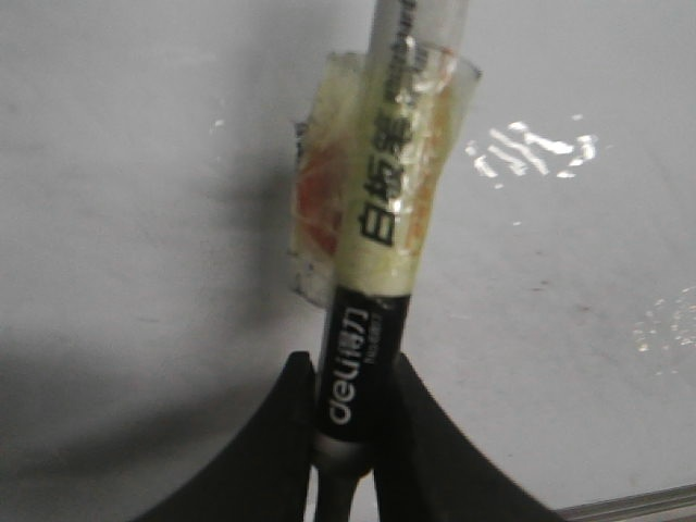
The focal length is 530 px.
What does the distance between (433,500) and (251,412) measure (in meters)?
0.10

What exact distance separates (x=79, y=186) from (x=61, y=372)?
0.159 ft

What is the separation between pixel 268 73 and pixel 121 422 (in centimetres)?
9.9

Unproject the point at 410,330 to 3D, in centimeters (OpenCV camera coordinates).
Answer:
(1.8, 2.6, 15.6)

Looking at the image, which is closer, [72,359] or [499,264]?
[72,359]

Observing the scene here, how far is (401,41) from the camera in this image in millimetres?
84

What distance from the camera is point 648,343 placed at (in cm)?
17.9

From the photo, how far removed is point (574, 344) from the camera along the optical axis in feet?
0.57

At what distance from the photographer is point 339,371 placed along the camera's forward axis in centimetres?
9.2

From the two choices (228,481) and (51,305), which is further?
(51,305)

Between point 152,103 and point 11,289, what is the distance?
5.5 cm

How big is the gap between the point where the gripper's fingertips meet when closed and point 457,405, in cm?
6.6

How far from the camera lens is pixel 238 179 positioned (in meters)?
0.13

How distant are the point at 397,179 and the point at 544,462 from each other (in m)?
0.14

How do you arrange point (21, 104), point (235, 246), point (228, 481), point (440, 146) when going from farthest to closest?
point (235, 246) > point (21, 104) > point (440, 146) > point (228, 481)

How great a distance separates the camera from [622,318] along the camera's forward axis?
174 millimetres

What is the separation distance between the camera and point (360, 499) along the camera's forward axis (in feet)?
0.56

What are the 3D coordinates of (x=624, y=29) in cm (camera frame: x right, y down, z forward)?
(7.5, -5.7, 14.7)

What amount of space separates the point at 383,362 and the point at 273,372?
0.07 metres

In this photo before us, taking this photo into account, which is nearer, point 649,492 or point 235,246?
point 235,246

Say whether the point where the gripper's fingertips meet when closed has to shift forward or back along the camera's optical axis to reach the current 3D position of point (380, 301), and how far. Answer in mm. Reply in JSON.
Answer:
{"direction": "back", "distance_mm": 27}

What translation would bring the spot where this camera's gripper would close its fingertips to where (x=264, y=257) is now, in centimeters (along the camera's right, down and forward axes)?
(-2.1, -2.8, 2.3)

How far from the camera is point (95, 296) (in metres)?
0.13

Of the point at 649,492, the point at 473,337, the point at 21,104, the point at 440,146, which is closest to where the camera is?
the point at 440,146

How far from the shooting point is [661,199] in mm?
164

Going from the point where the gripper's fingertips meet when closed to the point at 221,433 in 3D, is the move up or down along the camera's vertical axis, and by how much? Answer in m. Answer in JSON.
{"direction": "down", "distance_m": 0.022}

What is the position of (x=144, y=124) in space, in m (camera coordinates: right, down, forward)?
(-0.047, -0.026, 0.124)
